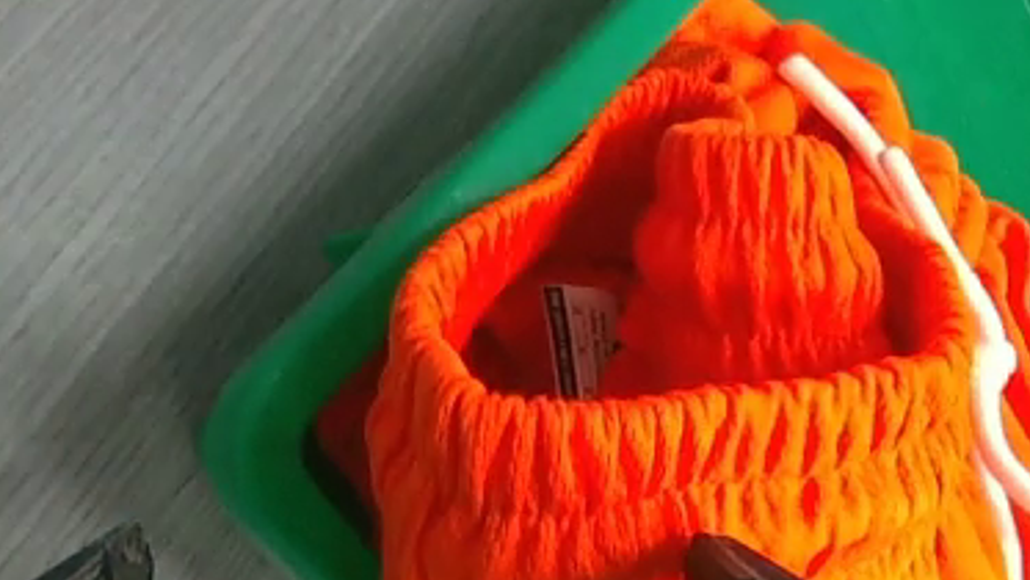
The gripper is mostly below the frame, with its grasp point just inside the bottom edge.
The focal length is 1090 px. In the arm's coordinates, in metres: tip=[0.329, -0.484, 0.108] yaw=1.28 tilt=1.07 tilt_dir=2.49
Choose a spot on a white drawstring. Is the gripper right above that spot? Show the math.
White drawstring: pixel (1006, 479)
Where the gripper would land: (428, 555)
Gap right in the image ≈ 0.139 m
Gap up in the image ≈ 0.012 m
Image right, in the arm's axes = (cos(yaw), sin(yaw)) = (cos(1.28), sin(1.28)) = (0.287, 0.958)
Image up, in the arm's axes = (-sin(yaw), cos(yaw)) = (-0.958, 0.287)
Move = gap right × image right + gap up × image up = 0.139 × (0.287, 0.958) + 0.012 × (-0.958, 0.287) = (0.028, 0.137) m
Goal = tip + move = (0.329, -0.484) + (0.028, 0.137) = (0.357, -0.347) m
Distance to move = √(0.028² + 0.137²) = 0.140 m
Lined up (within 0.02 m)? 0.140 ≥ 0.02, so no
